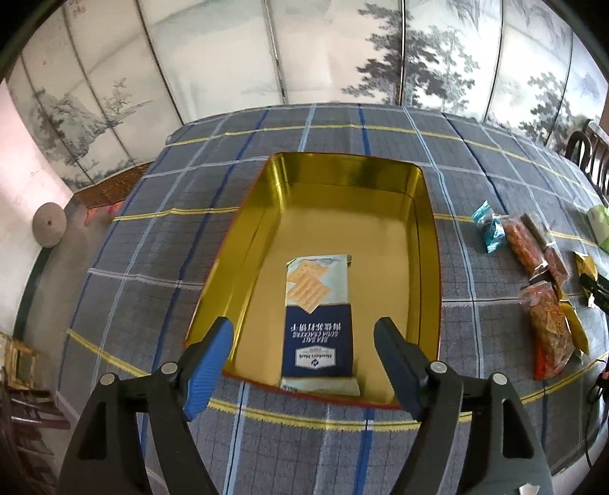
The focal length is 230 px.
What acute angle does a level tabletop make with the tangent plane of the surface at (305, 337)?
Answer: 3 deg
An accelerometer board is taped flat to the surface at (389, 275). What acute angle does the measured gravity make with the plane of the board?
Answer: 89 deg
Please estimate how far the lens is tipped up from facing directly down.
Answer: 35 deg
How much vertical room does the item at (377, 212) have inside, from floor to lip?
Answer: 1.8 in
